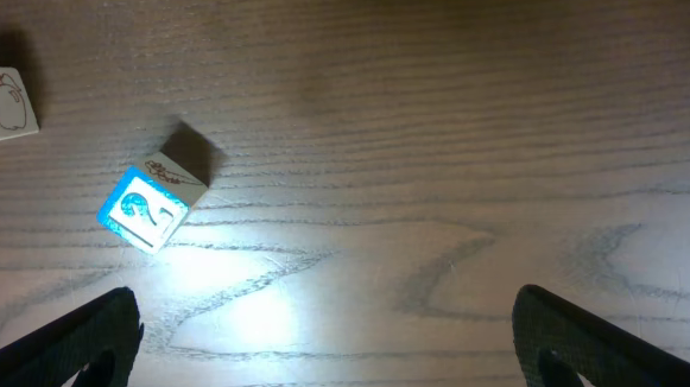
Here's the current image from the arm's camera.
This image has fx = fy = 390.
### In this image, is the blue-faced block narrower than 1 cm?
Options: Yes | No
No

